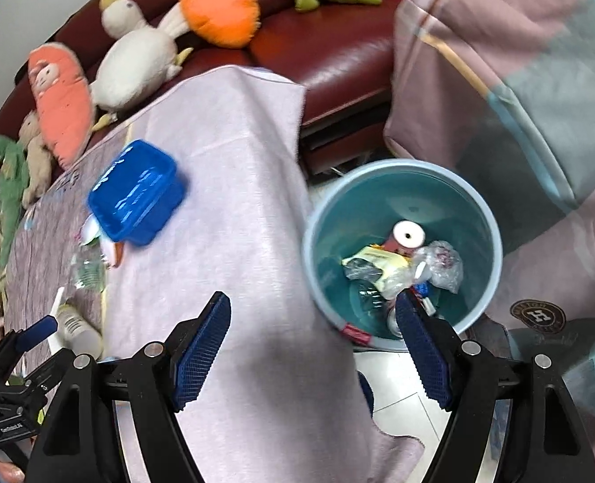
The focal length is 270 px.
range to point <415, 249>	41 cm.
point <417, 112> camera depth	34 cm.
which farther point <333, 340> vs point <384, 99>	Point <384, 99>.
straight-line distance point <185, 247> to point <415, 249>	34 cm.
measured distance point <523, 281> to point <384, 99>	50 cm.
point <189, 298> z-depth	26 cm.
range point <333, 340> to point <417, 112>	33 cm.
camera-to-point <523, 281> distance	23 cm.
